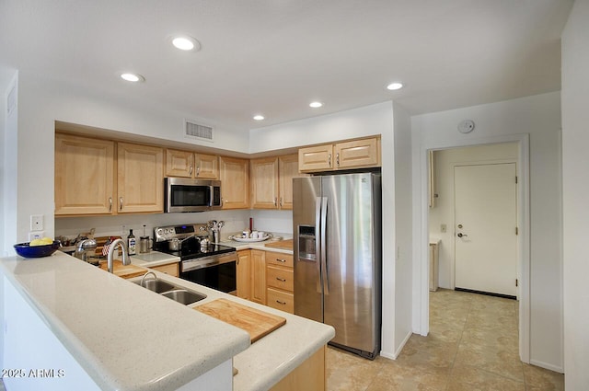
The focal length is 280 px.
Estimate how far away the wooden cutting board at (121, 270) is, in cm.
223.8
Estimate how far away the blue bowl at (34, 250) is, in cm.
172.9
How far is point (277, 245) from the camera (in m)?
3.523
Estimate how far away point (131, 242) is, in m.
2.953
